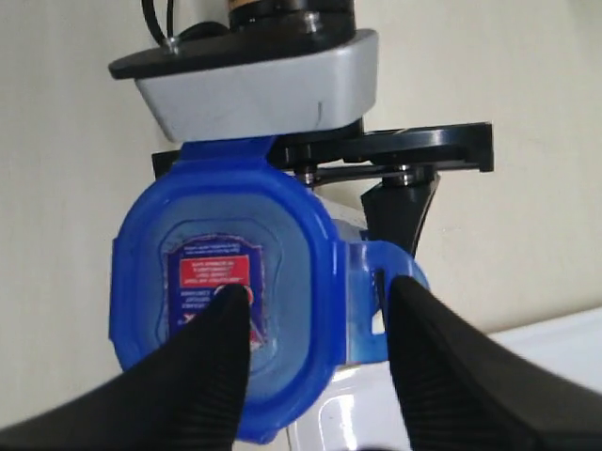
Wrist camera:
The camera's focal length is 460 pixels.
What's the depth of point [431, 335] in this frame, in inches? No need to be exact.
It's about 3 inches away.
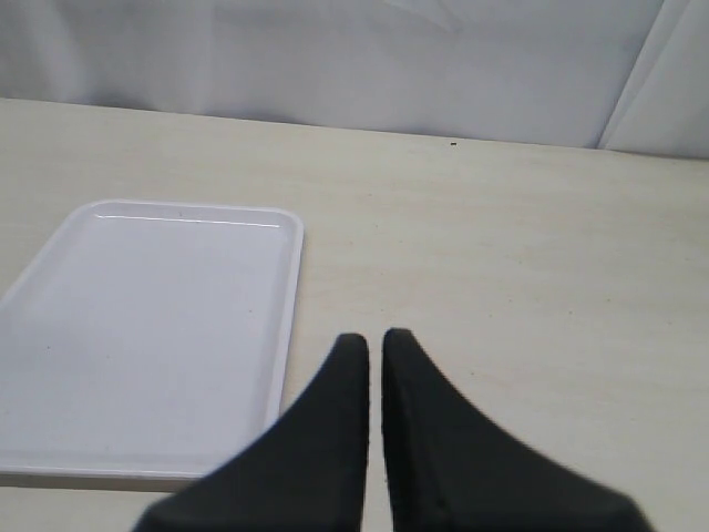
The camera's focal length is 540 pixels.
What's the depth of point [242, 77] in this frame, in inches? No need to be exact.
It's about 26 inches away.
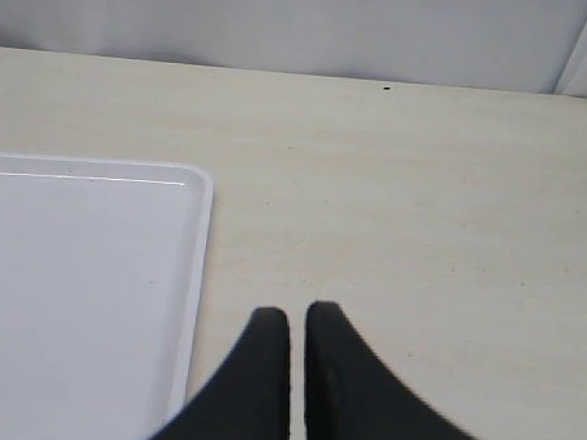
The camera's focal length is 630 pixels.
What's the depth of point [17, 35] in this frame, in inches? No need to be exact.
It's about 26 inches away.
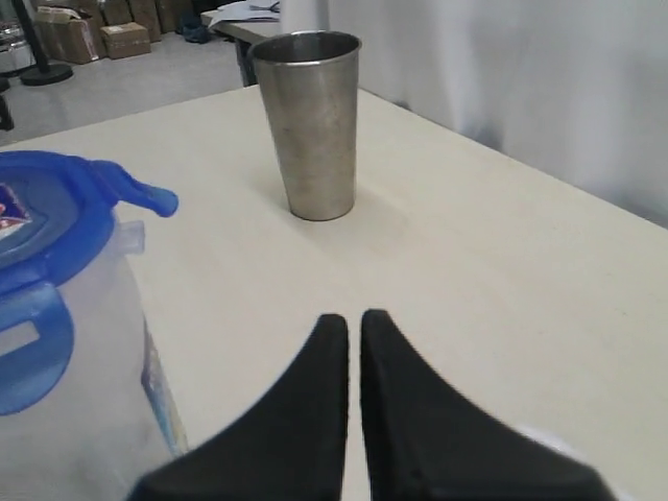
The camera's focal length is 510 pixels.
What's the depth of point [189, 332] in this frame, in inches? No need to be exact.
It's about 14 inches away.
